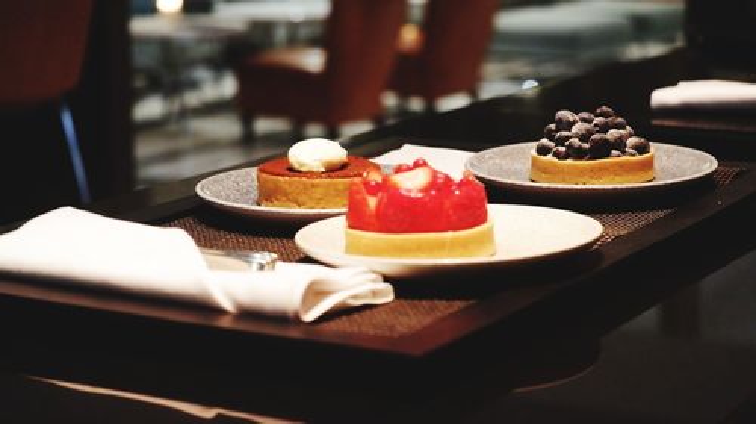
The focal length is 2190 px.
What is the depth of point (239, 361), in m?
1.082
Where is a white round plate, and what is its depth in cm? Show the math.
Position in the image: (510, 241)
Endpoints: (304, 250), (601, 232)
Span in pixels = sqrt((601 - 304)**2 + (250 - 232)**2) = 298 px
Actual span ~ 16.8 cm
Distance from the camera = focal length * actual span / span in pixels = 2190 * 16.8 / 298 = 123.5 cm
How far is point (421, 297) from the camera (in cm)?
115.0
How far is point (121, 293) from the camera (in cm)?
114.0
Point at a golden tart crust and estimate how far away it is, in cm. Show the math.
Position in the image: (424, 244)
Endpoints: (345, 246), (495, 243)
Span in pixels = sqrt((495 - 345)**2 + (246 - 243)**2) = 150 px
Actual span ~ 8.1 cm
Distance from the camera = focal length * actual span / span in pixels = 2190 * 8.1 / 150 = 118.3 cm
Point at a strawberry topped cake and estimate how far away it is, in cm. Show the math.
Position in the image: (418, 215)
Endpoints: (347, 211), (492, 223)
Span in pixels = sqrt((492 - 347)**2 + (223 - 211)**2) = 145 px
Actual span ~ 7.9 cm
Distance from the camera = focal length * actual span / span in pixels = 2190 * 7.9 / 145 = 119.3 cm
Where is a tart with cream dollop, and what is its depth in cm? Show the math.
Position in the image: (310, 176)
Endpoints: (257, 188), (377, 164)
Span in pixels = sqrt((377 - 257)**2 + (188 - 164)**2) = 122 px
Actual span ~ 7.5 cm
Distance from the camera = focal length * actual span / span in pixels = 2190 * 7.5 / 122 = 134.6 cm
